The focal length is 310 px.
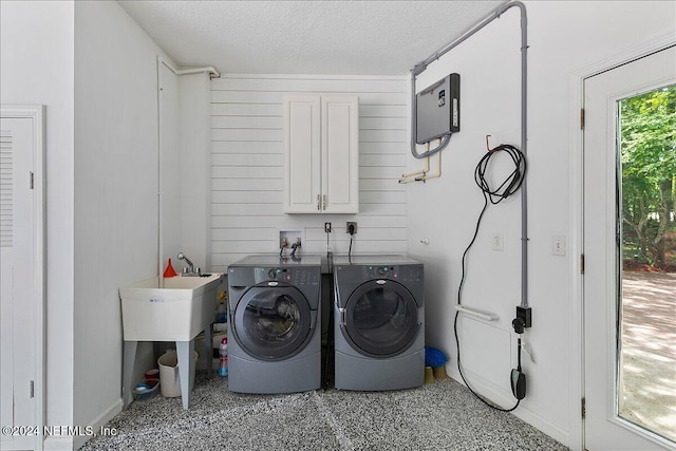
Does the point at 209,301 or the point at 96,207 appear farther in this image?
the point at 209,301

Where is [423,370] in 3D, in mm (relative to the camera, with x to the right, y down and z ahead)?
(630, 1072, 2322)

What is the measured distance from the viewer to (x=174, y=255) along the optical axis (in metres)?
2.72

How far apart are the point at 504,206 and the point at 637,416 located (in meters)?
1.21

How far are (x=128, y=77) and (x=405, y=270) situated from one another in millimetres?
2357

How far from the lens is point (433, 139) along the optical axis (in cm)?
269

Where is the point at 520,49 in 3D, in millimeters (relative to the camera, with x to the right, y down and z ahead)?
(1107, -1072, 1905)

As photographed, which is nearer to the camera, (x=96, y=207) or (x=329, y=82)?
(x=96, y=207)

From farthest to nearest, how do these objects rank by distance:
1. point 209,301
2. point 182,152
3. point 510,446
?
point 182,152
point 209,301
point 510,446

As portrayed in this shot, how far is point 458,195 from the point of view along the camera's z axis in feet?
7.97

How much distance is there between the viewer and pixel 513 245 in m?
1.97

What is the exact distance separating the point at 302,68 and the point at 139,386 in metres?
2.89

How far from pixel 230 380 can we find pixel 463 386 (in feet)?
5.61

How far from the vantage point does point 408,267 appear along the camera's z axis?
2295 millimetres

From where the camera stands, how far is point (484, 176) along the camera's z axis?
2.18 metres

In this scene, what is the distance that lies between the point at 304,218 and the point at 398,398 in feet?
5.60

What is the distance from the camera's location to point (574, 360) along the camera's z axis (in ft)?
5.41

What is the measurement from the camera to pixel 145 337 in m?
2.07

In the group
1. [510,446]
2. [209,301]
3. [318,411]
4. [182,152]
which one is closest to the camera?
[510,446]

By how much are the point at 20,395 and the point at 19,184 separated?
3.73 ft

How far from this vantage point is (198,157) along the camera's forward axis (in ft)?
9.37

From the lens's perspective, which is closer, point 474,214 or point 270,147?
point 474,214

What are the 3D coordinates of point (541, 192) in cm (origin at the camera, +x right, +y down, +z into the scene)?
(116, -19, 179)
